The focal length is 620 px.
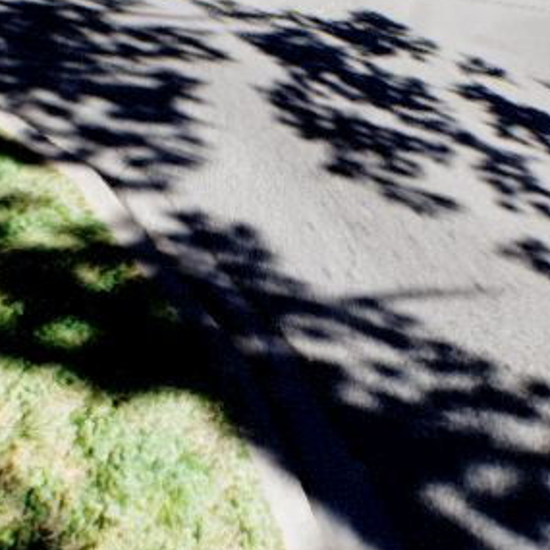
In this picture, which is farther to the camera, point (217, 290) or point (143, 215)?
point (143, 215)

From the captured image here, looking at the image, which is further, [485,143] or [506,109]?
[506,109]

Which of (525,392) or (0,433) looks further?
(525,392)

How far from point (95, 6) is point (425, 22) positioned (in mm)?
5119

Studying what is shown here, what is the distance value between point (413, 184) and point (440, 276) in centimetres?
112

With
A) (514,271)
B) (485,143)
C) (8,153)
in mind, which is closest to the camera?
(8,153)

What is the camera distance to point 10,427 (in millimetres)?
2073

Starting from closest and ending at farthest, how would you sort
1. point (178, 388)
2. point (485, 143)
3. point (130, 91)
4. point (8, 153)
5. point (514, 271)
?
point (178, 388) → point (8, 153) → point (514, 271) → point (130, 91) → point (485, 143)

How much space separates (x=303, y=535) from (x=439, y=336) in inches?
61.7

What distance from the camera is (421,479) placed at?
2499 mm

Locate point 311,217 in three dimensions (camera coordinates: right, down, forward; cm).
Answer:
(23, -36, 388)

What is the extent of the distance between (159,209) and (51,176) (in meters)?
0.59

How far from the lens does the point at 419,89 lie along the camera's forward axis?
21.0 feet

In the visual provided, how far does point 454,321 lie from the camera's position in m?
3.47

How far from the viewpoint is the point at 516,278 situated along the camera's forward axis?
402 centimetres

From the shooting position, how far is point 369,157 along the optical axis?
15.7ft

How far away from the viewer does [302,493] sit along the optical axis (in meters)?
2.19

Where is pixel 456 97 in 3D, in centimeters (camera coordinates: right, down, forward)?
(191, -187, 656)

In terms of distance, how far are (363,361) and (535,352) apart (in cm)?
110

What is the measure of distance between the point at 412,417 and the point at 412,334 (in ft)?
2.00

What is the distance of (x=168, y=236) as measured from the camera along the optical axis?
331 centimetres

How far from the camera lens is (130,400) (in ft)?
7.53

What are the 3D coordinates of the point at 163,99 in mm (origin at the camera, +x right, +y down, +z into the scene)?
(-823, -1287, 4544)
